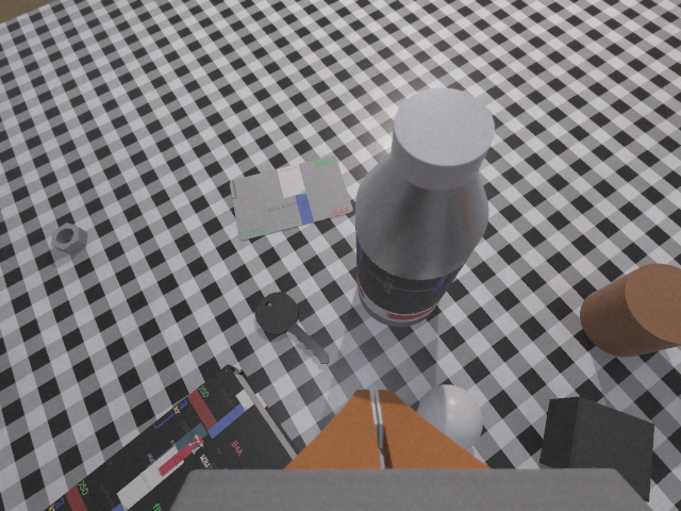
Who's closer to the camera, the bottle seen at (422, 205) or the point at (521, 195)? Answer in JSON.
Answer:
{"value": "bottle seen at (422, 205)"}
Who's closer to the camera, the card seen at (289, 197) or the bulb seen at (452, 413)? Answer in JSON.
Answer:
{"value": "bulb"}
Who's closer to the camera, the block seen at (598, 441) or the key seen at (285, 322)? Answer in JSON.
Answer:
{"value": "block"}
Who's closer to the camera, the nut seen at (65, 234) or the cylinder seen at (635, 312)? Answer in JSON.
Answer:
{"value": "cylinder"}
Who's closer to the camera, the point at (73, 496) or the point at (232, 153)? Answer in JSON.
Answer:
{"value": "point at (73, 496)"}
